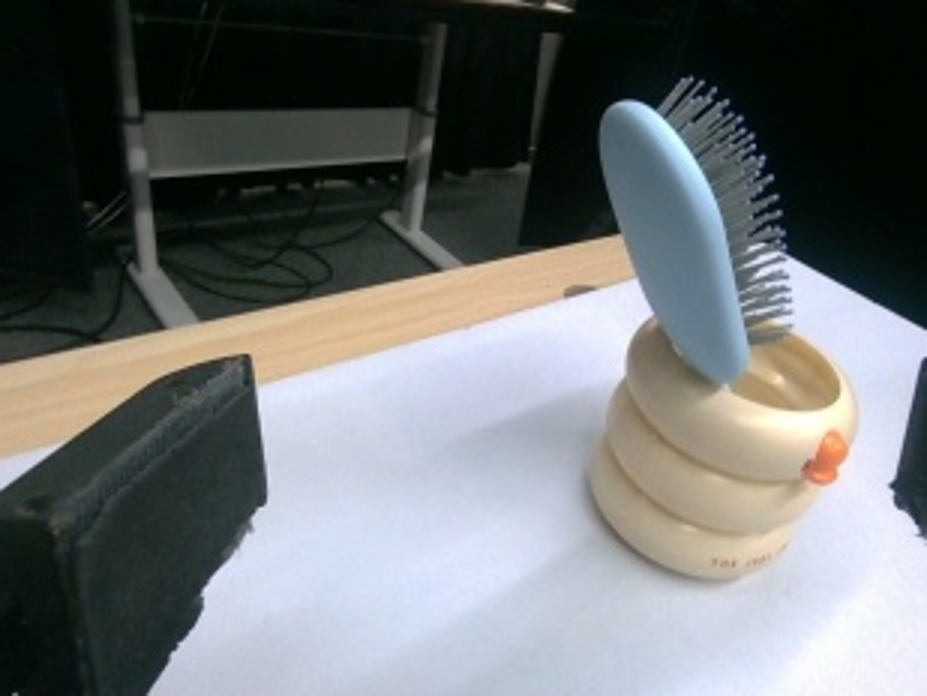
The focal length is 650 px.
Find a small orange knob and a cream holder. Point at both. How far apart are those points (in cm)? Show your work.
Small orange knob: pixel (820, 472), depth ≈ 25.6 cm
Cream holder: pixel (718, 460), depth ≈ 26.2 cm
Gap across the image ≈ 3.9 cm
Depth gap = 26.2 − 25.6 = 0.6 cm
Total distance = √(gap across the image² + depth gap²) = √(3.9² + 0.6²) = 3.9 cm
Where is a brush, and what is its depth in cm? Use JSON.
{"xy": [682, 163], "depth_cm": 19.4}
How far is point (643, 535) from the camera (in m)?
0.296
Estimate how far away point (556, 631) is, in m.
0.267
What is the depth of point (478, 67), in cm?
222.7
